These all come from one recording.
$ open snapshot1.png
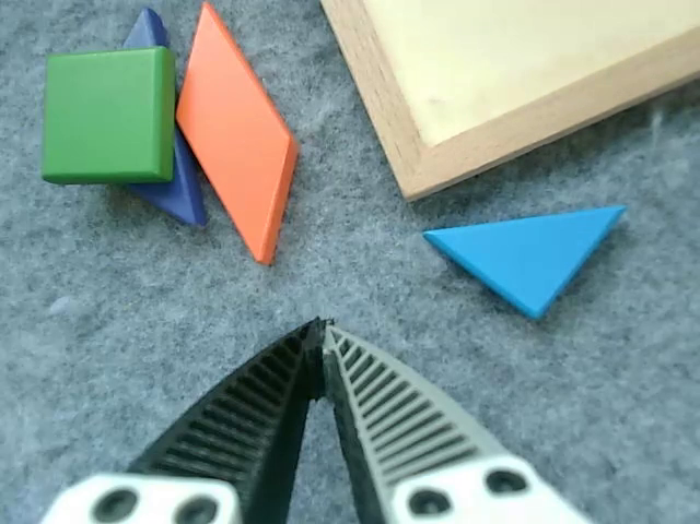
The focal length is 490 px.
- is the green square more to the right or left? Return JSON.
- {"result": "left"}
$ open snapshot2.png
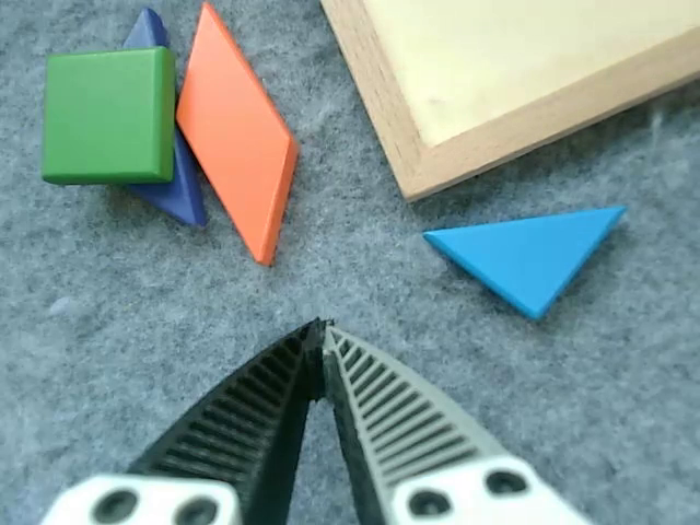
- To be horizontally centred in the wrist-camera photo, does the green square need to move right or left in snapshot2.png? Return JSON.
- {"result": "right"}
